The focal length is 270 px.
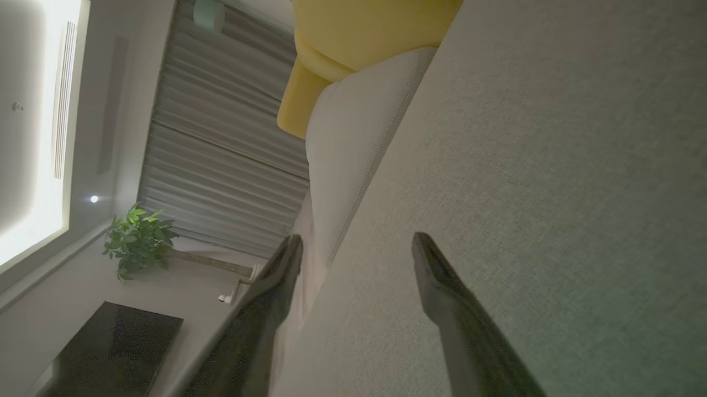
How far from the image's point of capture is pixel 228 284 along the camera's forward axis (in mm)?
3367

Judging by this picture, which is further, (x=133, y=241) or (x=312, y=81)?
(x=133, y=241)

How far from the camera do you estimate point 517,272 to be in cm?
14.5

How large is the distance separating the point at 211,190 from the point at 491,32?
404.8 cm

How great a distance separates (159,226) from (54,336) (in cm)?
131.9

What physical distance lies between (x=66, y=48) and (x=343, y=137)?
2.94m

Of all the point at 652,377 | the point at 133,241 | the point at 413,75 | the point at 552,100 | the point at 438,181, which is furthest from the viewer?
the point at 133,241

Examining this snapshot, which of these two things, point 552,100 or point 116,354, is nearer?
point 552,100

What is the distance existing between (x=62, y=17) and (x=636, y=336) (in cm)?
341.1

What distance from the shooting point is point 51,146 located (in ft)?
7.65

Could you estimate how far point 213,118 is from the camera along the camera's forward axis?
3347 millimetres

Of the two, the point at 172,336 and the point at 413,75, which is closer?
the point at 413,75

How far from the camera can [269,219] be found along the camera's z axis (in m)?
4.00

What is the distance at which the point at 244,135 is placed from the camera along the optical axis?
3.49 m

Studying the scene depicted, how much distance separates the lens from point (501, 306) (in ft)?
0.48

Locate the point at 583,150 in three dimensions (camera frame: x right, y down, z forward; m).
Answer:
(0.114, -0.035, 0.132)

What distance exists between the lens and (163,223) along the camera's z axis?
3.11 metres

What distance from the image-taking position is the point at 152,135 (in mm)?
3320

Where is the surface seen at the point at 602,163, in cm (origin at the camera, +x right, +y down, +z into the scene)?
(11.6, -2.7, 12.3)

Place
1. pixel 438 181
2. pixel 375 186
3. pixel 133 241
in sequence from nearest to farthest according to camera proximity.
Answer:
1. pixel 438 181
2. pixel 375 186
3. pixel 133 241

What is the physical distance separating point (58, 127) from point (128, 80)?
100.7 centimetres

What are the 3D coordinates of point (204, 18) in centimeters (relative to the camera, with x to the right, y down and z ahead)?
(-138.5, -188.2, 244.9)
